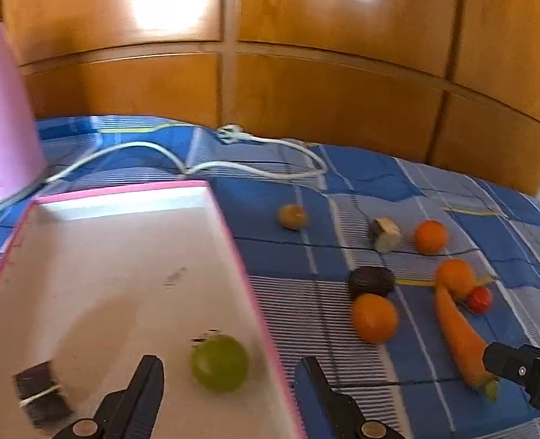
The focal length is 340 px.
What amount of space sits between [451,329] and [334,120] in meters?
0.40

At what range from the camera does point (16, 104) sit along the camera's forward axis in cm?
29.7

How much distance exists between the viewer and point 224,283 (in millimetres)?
256

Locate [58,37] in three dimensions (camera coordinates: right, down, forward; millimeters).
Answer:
(-318, -313, 403)

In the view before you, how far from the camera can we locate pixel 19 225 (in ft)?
0.80

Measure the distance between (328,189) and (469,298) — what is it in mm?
210

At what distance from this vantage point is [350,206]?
39.0cm

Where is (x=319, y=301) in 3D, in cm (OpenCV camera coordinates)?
(4.0, 6.4, 26.0)

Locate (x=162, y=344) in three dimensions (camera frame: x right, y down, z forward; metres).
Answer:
(-0.069, 0.081, 0.199)

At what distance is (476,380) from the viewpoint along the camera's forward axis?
187 mm

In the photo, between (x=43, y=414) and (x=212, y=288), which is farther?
(x=212, y=288)

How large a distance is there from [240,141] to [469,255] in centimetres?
36.4

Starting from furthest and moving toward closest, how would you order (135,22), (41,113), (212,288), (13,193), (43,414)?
1. (41,113)
2. (135,22)
3. (13,193)
4. (212,288)
5. (43,414)

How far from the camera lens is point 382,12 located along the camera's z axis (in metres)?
0.45

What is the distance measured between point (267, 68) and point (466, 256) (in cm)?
38.3

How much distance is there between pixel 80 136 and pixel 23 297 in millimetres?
357

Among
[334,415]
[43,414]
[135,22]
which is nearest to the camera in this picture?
[334,415]

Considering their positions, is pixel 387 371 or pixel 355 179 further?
pixel 355 179

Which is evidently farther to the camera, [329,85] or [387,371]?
[329,85]

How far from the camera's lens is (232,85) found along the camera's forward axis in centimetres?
50.3

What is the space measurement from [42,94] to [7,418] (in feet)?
1.70

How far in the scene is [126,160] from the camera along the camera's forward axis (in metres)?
0.41

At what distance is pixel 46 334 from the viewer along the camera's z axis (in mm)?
185
